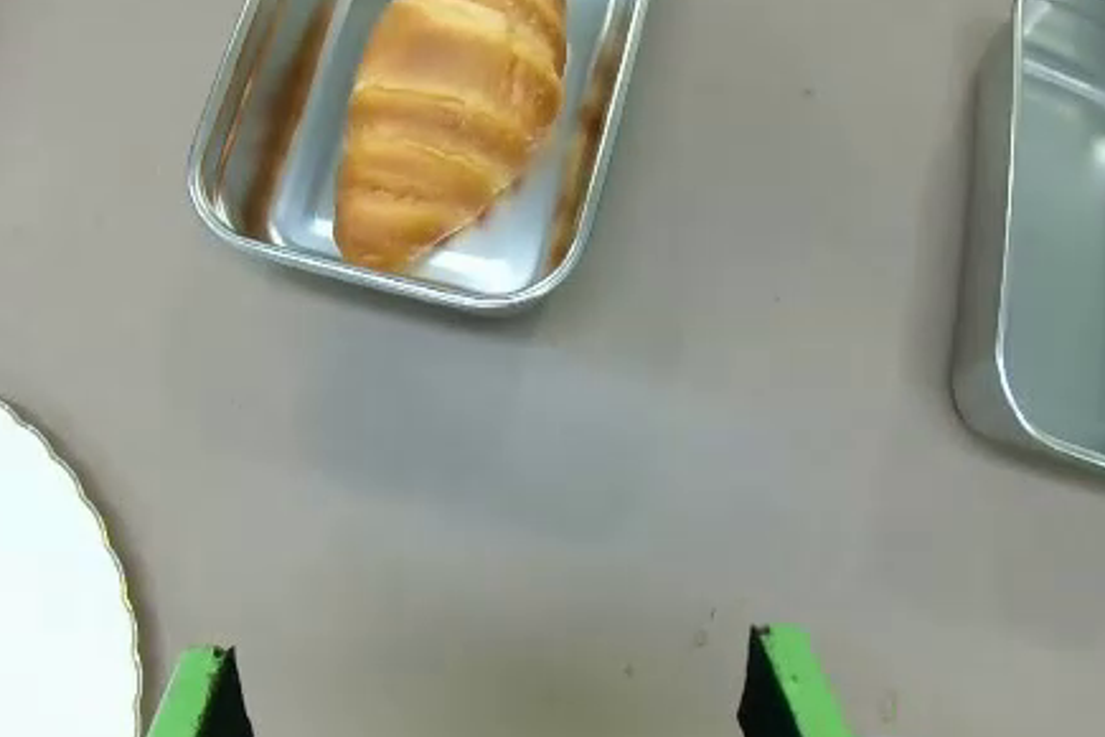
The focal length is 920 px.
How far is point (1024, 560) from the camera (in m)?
0.297
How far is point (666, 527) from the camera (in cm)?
31.0
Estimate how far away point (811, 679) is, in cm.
11.6
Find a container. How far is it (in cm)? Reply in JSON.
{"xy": [260, 108], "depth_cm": 30.7}
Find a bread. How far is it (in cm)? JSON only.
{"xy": [450, 90], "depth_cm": 28.7}
